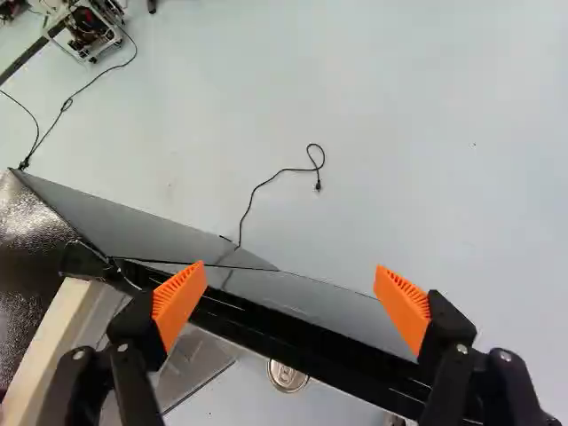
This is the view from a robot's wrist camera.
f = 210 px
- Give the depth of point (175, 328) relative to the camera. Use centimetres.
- ~13.2 centimetres
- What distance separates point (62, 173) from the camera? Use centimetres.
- ~166.1 centimetres
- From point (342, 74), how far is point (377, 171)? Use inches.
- ~26.0 inches
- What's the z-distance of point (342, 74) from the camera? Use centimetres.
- ~124.4 centimetres
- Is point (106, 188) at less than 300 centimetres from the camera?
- yes
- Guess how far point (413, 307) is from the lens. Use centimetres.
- ~12.9 centimetres
